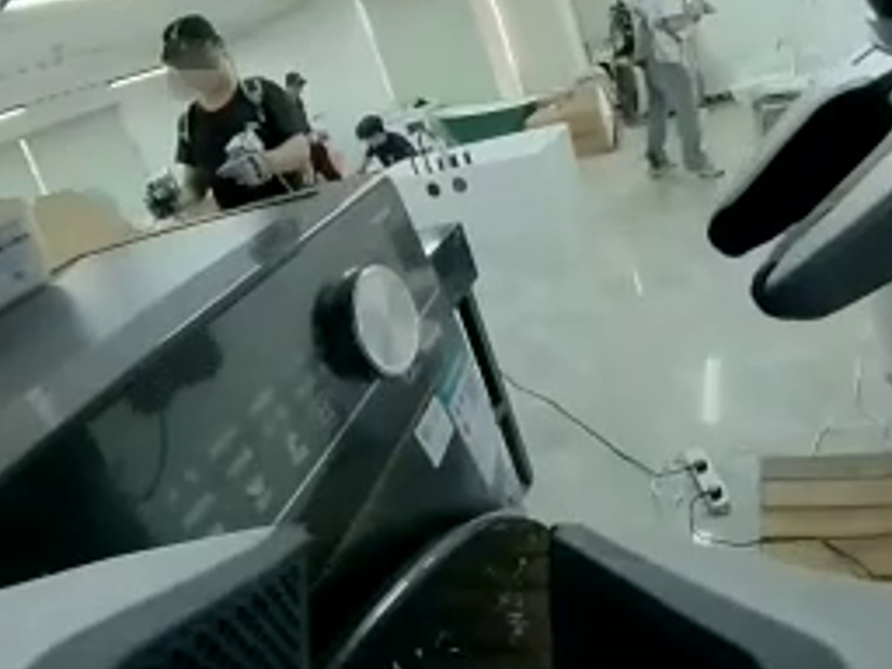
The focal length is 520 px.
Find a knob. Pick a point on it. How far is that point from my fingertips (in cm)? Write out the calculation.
Where the fingertips would meet: pixel (477, 514), depth ≈ 11.0 cm
Knob: pixel (371, 318), depth ≈ 28.7 cm
Ahead = object depth - fingertip depth = 28.7 - 11.0 = 17.7 cm
Right of the fingertips ≈ -4.7 cm
Down from the fingertips ≈ -2.8 cm
Distance = √(ahead² + right² + down²) = √(17.7² + (-4.7)² + (-2.8)²) = 18.5 cm
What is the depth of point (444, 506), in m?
0.34
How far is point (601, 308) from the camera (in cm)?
240.1
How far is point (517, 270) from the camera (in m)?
3.09
